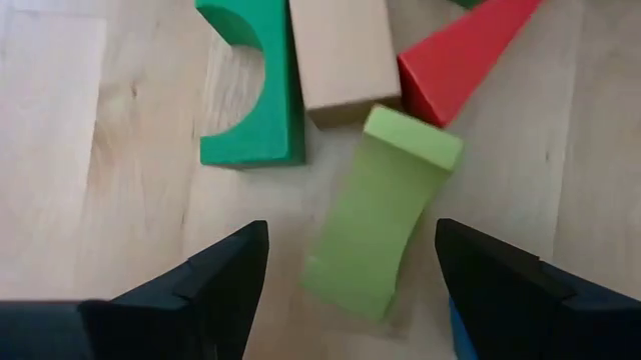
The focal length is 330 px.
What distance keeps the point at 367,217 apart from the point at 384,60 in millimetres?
51

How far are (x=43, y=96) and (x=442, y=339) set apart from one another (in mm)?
193

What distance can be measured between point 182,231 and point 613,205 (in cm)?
16.2

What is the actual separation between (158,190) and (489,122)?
0.133m

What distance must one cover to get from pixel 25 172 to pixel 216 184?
0.088m

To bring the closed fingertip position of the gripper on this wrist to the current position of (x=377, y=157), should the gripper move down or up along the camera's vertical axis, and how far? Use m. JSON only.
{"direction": "up", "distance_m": 0.028}

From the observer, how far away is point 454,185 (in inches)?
4.76

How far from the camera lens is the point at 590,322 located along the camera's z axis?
0.167 ft

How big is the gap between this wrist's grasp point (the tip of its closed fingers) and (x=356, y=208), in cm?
1.1

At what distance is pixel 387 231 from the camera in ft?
0.369

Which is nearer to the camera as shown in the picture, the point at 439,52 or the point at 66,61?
the point at 439,52

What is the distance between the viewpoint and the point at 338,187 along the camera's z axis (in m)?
0.125

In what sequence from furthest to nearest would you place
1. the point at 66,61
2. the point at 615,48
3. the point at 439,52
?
the point at 66,61 → the point at 615,48 → the point at 439,52

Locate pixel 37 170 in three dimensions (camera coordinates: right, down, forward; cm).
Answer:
(-12.4, -0.6, 14.0)

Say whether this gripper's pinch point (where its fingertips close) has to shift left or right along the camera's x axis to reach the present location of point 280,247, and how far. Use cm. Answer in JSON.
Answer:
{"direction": "left", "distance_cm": 2.7}

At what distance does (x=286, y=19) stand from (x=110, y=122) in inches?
3.53

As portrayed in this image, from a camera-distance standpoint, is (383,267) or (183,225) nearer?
(383,267)

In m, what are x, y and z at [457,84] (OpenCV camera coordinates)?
(0.039, -0.029, 0.094)

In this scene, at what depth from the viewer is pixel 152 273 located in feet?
0.437

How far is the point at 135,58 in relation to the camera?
0.136 m

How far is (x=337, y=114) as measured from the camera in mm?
106

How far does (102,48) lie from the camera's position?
0.137 metres

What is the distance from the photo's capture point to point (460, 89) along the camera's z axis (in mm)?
94

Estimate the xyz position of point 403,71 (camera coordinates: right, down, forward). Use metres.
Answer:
(0.025, -0.034, 0.099)

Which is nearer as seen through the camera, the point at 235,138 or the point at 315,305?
the point at 235,138

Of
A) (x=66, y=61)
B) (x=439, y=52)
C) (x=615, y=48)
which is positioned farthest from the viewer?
(x=66, y=61)

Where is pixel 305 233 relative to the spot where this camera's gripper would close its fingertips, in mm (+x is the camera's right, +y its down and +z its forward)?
(-17, 1, 17)
